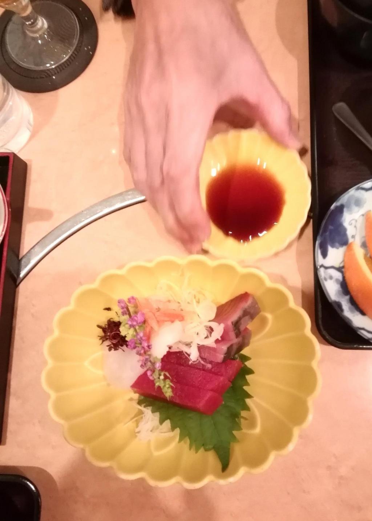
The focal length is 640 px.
the edible flower garnish at pixel x=134, y=341 length - 0.081 meters
lens-to-edible flower garnish at pixel x=134, y=341 distance - 0.478 meters
object width the sashimi platter - 0.206 meters
